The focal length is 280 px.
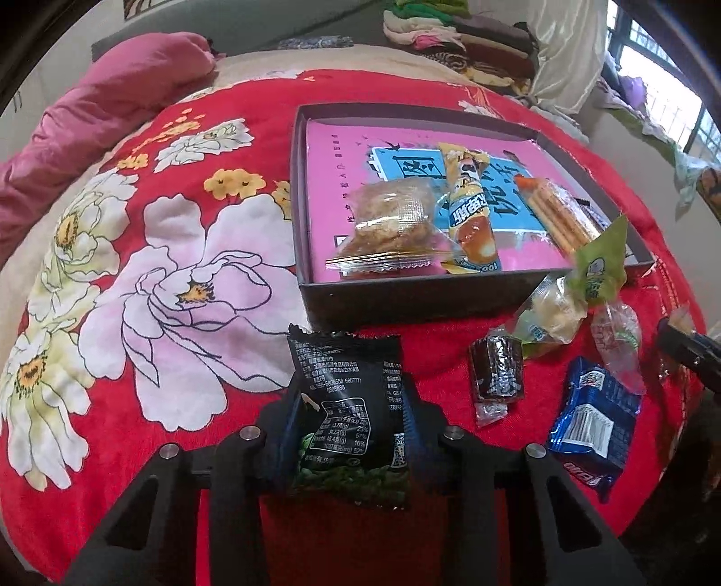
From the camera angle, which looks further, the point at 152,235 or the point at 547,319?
the point at 152,235

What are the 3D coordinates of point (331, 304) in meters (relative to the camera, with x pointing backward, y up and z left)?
(-0.112, 0.002, 0.009)

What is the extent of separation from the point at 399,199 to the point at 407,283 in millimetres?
46

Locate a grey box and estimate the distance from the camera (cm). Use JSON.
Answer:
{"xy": [405, 297], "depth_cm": 11.3}

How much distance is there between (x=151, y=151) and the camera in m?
0.21

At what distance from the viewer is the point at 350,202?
0.570ft

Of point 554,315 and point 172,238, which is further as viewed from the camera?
point 172,238

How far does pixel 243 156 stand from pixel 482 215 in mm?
180

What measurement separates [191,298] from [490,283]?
143 mm

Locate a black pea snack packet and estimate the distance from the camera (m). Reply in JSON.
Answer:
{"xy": [349, 405], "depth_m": 0.088}

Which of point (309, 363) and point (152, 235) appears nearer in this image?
point (309, 363)

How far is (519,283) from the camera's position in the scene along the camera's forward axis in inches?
4.54

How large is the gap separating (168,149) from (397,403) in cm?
30.2

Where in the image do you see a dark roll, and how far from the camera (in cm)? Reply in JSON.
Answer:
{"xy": [495, 374], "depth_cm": 10.6}

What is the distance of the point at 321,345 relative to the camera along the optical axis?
0.322 feet

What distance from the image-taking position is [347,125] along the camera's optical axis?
9.27 inches

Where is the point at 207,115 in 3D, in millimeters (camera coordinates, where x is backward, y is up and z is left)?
(-269, 262, 200)

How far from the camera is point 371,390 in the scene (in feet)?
0.30

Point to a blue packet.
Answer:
(592, 414)

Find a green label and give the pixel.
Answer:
(599, 266)

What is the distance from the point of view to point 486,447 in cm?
6.8

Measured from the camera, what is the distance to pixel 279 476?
0.07 metres
